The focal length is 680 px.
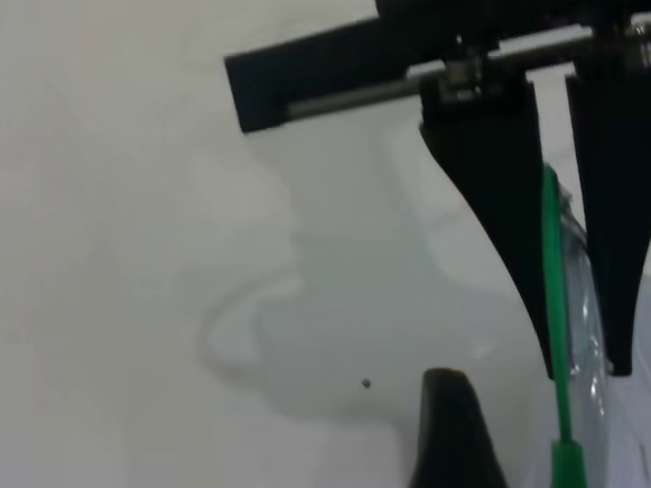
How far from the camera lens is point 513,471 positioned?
29.9 cm

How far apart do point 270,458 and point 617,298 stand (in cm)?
19.7

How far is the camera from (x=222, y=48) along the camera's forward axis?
1.323 feet

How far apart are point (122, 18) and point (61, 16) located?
0.037 m

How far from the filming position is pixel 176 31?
16.08 inches

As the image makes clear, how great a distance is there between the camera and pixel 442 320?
1.085 feet

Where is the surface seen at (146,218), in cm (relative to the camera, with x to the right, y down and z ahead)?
(-9.2, -1.3, 35.6)

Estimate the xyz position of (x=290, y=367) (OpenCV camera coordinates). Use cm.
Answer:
(-1.6, 5.8, 32.1)

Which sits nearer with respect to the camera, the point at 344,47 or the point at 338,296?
the point at 344,47

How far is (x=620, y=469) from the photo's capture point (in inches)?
11.83

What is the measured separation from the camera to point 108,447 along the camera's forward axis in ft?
1.001

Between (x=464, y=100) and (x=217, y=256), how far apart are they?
0.223m

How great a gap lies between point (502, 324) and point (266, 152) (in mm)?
153

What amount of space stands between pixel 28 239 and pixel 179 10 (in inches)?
6.44

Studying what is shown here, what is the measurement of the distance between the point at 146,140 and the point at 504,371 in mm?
222

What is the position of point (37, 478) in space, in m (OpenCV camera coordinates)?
(-0.125, 0.102, 0.298)

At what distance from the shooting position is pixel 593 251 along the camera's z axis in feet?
0.475

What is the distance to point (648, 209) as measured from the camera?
0.460 ft

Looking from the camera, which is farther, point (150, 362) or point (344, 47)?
point (150, 362)

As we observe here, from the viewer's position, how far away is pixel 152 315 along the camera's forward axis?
333 mm

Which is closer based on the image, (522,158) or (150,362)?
(522,158)
